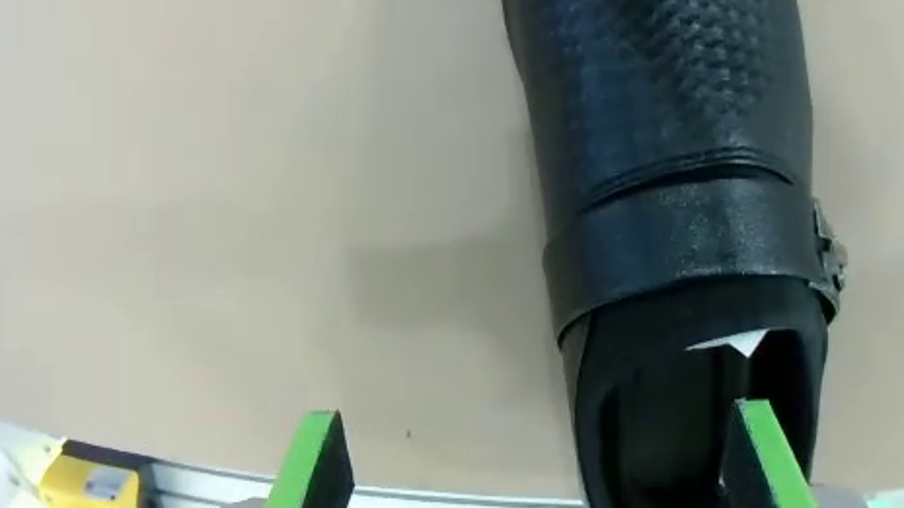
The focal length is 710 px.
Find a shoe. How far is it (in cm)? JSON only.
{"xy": [694, 265], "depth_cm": 14.2}
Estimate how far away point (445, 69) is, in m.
0.221
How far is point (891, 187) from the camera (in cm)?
23.4
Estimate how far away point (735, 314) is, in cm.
14.2
